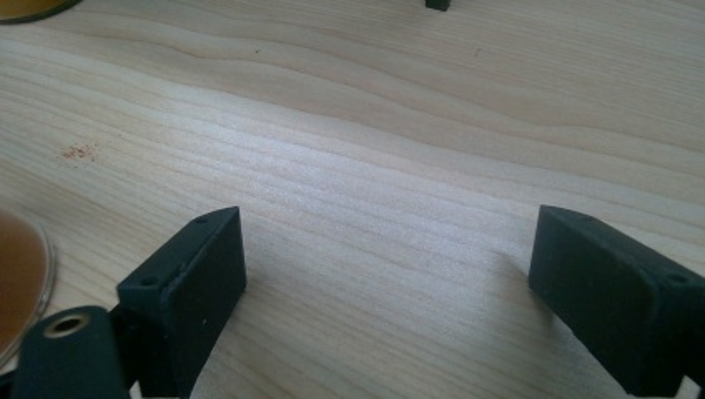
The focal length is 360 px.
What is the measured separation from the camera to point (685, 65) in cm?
10.6

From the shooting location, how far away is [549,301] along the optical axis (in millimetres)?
62

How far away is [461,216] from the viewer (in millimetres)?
84

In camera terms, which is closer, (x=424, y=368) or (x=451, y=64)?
(x=424, y=368)

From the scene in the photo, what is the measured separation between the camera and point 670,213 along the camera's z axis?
0.271 feet

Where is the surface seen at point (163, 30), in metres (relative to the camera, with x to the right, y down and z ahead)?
(-0.064, -0.057, 0.121)

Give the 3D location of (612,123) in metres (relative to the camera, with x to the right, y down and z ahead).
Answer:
(0.070, -0.020, 0.096)

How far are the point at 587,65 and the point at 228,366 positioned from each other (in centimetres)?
12.4

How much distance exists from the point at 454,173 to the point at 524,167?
0.058 feet

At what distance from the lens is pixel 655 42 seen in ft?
0.36

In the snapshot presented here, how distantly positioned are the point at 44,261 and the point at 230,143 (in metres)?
0.05

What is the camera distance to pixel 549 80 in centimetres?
10.4

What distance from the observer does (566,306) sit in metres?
0.06

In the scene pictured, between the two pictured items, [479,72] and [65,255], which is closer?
[65,255]

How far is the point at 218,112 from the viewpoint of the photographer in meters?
0.10

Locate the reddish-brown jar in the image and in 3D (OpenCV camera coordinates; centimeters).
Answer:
[20,275], at (-6.8, 1.6, 7.4)

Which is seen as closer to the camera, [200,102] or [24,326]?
[24,326]

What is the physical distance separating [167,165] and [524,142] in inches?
3.68
